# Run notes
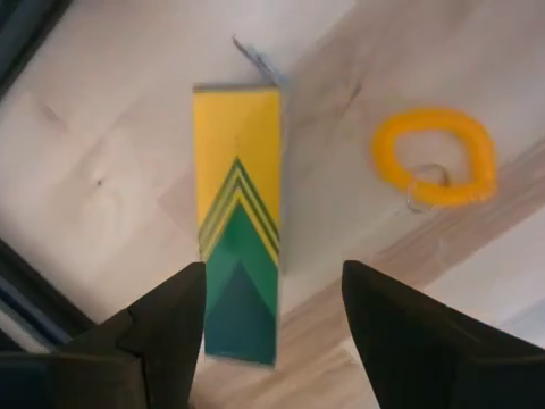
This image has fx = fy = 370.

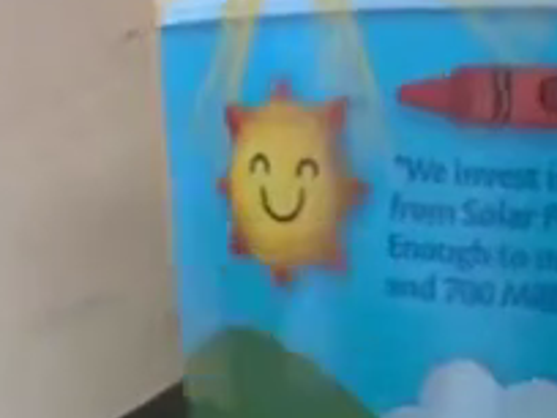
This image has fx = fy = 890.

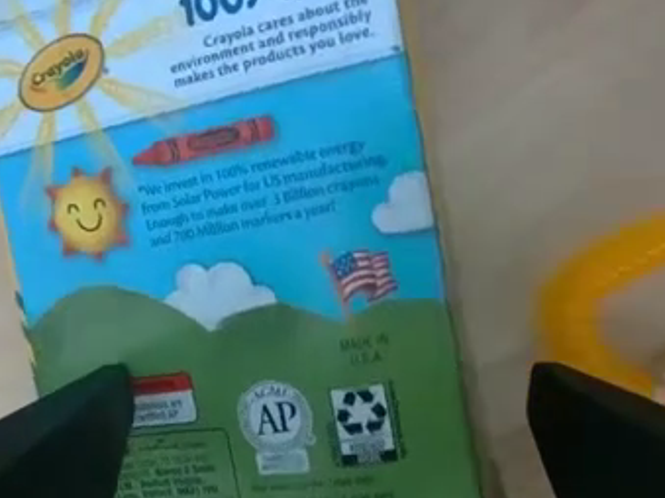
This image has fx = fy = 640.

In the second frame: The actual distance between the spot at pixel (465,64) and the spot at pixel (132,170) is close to 65 millimeters.
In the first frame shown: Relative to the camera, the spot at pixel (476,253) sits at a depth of 199 millimeters.
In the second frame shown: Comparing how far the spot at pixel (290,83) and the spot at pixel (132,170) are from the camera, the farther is the spot at pixel (132,170).
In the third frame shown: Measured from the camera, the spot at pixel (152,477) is 106 millimeters away.
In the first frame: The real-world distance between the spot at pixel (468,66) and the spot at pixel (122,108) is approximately 166 millimeters.
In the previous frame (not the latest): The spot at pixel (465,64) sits 59 millimeters from the camera.
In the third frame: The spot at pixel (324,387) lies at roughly 104 millimeters from the camera.
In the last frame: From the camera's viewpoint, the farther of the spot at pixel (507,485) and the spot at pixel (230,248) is the spot at pixel (507,485).
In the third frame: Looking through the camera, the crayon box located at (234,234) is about 104 millimeters away.
